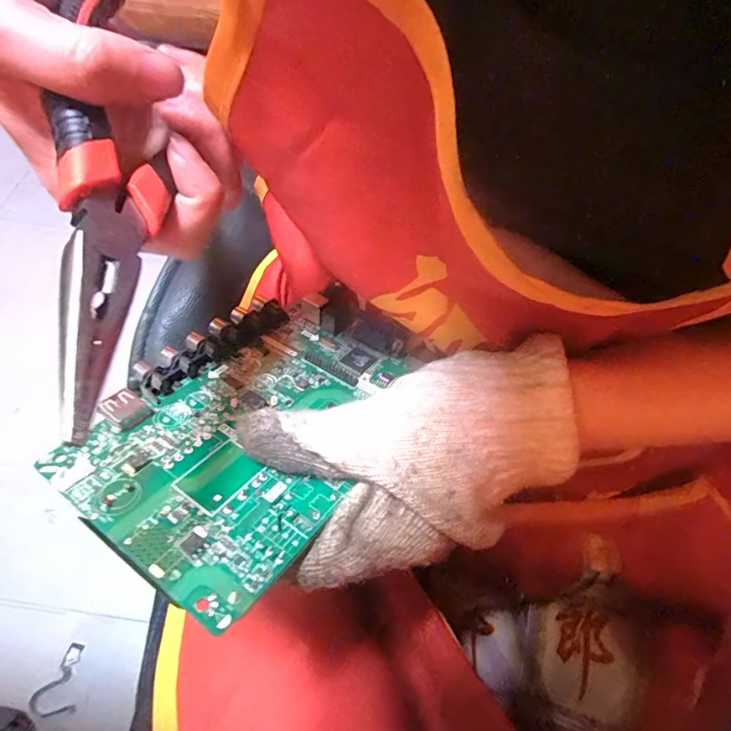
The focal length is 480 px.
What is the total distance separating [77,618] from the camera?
744 mm

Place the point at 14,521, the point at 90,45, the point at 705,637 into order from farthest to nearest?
the point at 14,521
the point at 705,637
the point at 90,45

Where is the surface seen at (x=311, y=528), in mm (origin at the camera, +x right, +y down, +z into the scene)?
(-19, 56, 164)

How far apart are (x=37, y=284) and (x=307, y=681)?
1.216 meters

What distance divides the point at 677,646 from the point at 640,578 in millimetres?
40

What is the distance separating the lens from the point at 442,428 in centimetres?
16.5

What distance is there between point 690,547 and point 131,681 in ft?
2.524

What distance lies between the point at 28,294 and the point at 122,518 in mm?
1195

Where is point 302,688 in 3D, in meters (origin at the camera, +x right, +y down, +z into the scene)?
(-0.029, 0.146, 0.216)

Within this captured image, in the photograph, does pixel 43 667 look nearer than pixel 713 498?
No

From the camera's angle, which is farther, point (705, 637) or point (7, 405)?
point (7, 405)

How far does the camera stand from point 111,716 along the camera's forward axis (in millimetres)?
656

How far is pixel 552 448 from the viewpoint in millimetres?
168

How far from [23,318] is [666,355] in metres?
1.255

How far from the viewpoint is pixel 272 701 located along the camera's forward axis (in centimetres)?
21.1

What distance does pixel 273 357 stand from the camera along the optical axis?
23.0cm

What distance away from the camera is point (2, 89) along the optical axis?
13.7 centimetres

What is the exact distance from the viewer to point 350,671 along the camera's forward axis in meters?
0.226

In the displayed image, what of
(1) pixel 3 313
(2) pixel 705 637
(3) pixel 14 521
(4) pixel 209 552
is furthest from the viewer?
(1) pixel 3 313

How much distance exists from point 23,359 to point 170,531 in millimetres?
1080

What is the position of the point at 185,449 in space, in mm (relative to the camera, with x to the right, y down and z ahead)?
(-69, 32, 184)

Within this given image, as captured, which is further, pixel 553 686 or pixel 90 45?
pixel 553 686

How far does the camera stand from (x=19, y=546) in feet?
2.603
